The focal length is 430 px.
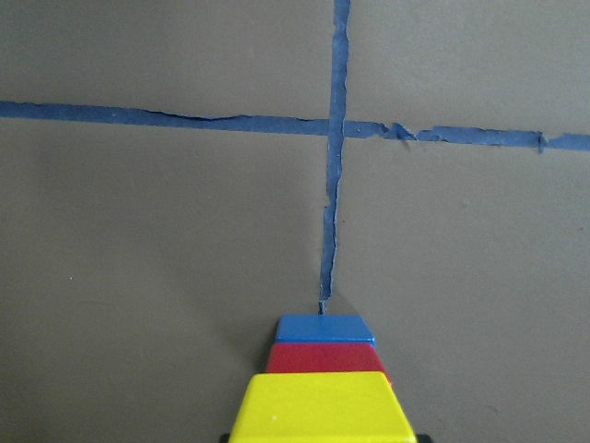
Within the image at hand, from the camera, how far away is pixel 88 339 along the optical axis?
261 millimetres

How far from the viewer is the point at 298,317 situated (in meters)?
0.254

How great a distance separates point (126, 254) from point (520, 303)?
0.795 ft

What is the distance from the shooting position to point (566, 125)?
26.1 centimetres

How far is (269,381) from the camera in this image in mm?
158

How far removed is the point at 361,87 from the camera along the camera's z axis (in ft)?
0.853

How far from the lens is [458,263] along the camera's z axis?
262 mm

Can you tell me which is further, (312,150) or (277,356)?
(312,150)

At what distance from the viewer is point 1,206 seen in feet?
0.851

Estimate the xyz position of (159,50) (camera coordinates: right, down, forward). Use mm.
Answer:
(-82, -105, 259)

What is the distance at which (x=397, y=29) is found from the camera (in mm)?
260

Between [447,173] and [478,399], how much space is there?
0.458ft

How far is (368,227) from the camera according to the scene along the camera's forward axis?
10.29 inches

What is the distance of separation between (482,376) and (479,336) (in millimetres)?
25

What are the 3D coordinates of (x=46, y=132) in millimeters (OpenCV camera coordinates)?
(-151, -55, 259)

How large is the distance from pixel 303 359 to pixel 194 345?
0.096 meters

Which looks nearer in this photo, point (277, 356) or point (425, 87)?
point (277, 356)

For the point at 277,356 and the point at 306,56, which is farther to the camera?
the point at 306,56

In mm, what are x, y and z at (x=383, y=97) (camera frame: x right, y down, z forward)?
(54, -77, 260)

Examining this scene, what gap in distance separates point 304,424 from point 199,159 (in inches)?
6.88

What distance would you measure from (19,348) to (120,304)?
0.221ft
